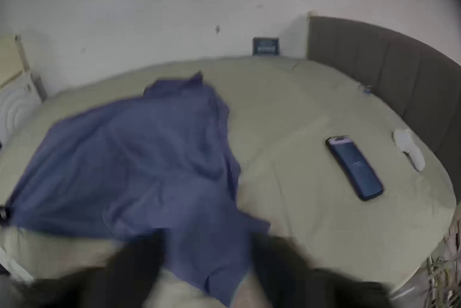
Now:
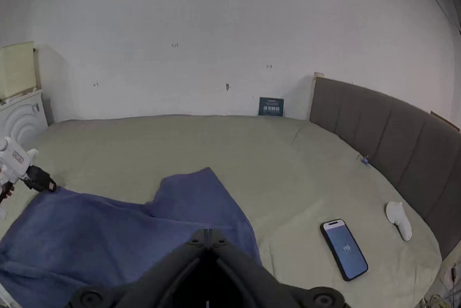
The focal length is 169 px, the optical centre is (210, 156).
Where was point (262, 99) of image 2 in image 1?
[255, 39]
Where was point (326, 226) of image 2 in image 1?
[332, 141]
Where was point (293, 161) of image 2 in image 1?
[290, 87]
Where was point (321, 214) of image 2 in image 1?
[325, 131]
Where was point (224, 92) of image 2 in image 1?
[214, 35]
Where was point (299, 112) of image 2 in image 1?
[296, 51]
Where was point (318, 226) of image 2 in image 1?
[323, 141]
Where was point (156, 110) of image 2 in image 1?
[147, 63]
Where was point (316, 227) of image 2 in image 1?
[321, 142]
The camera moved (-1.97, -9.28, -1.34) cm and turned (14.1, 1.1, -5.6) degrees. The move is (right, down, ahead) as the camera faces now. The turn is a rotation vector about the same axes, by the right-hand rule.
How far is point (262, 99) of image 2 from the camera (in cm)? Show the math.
Same point in image 1: (255, 39)
Lens distortion: too large to triangulate
Estimated depth ≈ 108.1 cm
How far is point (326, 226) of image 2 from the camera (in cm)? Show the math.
Same point in image 1: (332, 141)
Lens distortion: too large to triangulate
Estimated depth ≈ 30.3 cm
